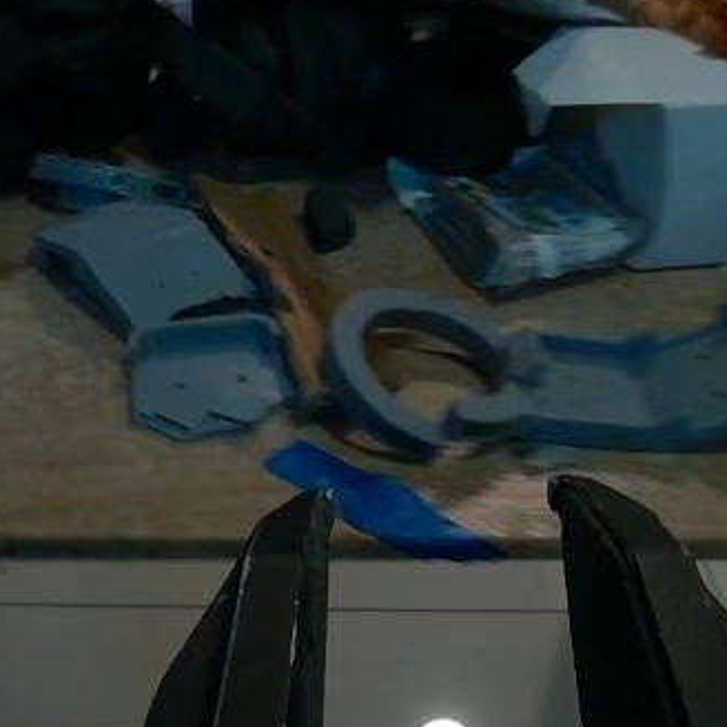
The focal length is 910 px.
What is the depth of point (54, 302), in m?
0.309
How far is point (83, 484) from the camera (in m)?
0.237
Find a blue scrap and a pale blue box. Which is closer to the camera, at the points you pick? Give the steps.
Blue scrap: pixel (366, 497), depth ≈ 23.0 cm
Pale blue box: pixel (646, 138), depth ≈ 31.5 cm
Comparison: 23.0 < 31.5
Closer to the camera: blue scrap
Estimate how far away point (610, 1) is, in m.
0.452
